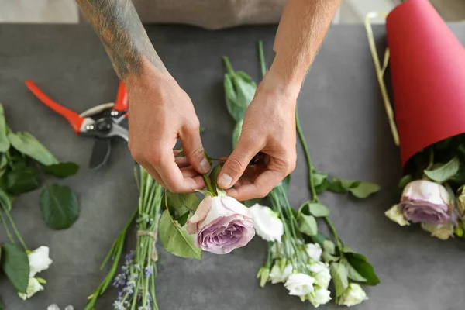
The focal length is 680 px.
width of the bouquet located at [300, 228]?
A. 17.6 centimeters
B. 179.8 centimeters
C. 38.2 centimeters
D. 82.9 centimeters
A
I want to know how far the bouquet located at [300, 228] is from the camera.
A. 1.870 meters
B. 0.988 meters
B
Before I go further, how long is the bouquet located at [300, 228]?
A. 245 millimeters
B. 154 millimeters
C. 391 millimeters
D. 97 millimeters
C
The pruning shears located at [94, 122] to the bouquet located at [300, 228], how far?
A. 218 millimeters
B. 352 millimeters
B
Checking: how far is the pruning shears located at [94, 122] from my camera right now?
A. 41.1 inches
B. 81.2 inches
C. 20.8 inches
A
